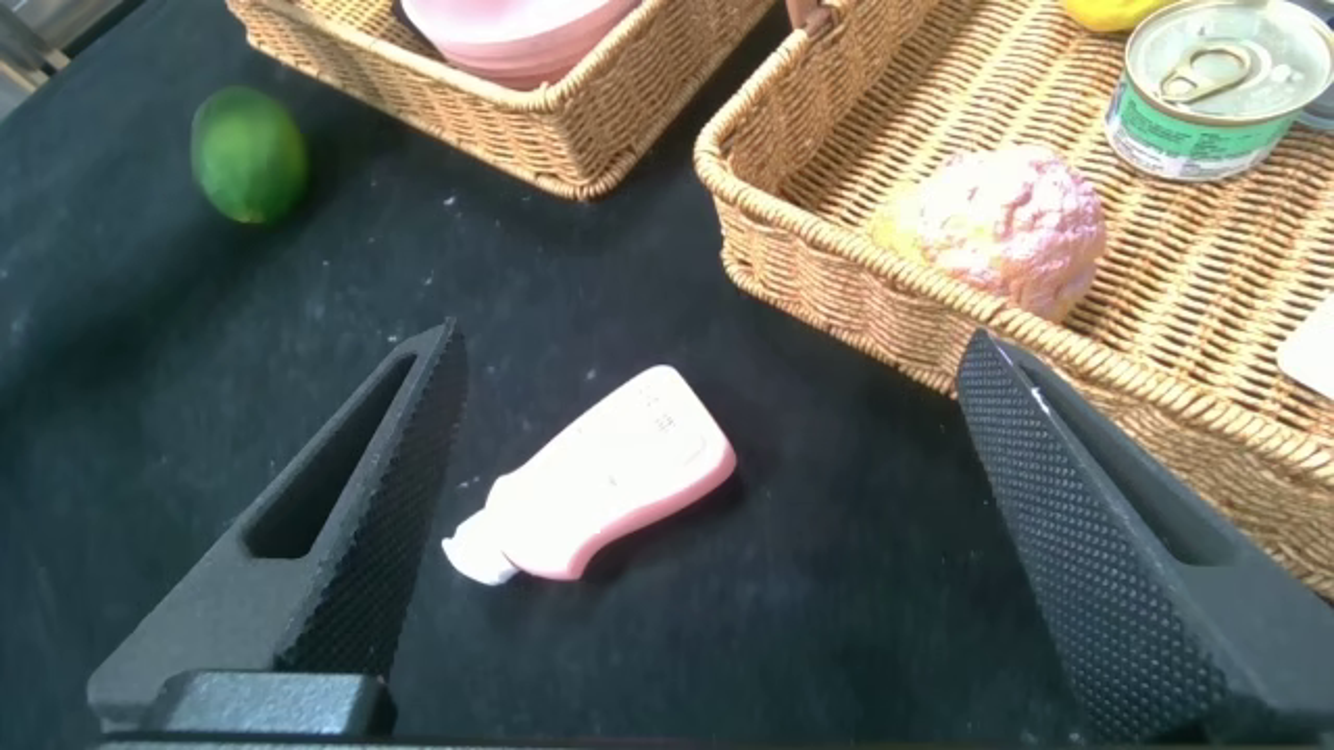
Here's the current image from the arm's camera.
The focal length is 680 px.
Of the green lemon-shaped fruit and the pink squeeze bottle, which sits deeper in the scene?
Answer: the green lemon-shaped fruit
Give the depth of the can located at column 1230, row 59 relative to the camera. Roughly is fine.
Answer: around 252 mm
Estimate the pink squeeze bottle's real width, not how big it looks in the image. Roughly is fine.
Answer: around 45 mm
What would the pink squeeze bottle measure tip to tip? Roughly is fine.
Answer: around 112 mm
